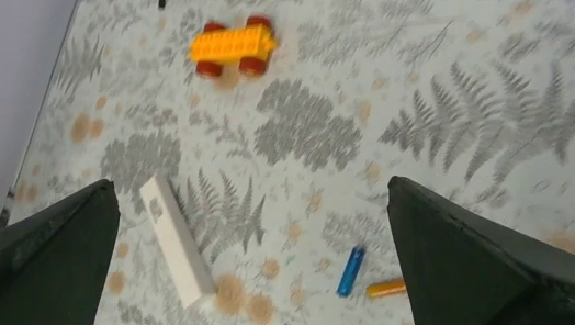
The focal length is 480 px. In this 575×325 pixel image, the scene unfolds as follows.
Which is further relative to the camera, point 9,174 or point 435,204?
point 9,174

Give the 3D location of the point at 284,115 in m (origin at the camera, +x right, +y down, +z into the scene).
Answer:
(-0.004, -0.048, 0.487)

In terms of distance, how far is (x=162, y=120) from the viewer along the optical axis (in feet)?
1.921

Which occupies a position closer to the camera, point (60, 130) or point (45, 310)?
point (45, 310)

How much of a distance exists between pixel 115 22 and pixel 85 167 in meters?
0.221

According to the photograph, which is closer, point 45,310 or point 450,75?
point 45,310

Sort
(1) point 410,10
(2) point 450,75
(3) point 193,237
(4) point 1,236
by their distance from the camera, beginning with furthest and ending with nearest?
(3) point 193,237 → (1) point 410,10 → (2) point 450,75 → (4) point 1,236

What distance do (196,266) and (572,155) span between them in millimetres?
353

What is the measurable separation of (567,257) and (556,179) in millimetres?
298

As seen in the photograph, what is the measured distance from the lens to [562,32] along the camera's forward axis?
36.4 centimetres

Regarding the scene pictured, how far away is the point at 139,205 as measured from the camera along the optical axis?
22.83 inches

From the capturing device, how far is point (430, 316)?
0.120 metres

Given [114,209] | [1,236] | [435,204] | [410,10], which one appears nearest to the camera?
[1,236]

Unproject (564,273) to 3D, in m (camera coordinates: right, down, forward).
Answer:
(0.043, 0.017, 0.077)

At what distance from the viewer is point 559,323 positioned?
70 millimetres

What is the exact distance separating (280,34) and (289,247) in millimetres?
225

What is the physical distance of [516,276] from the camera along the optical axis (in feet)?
0.262

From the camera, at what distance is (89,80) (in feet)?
2.276

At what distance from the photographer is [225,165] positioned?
517 mm

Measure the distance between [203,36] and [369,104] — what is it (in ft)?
0.704

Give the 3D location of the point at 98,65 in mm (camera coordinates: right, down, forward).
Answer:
(-286, -147, 689)

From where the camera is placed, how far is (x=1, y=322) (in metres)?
0.080

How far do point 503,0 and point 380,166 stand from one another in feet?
0.555
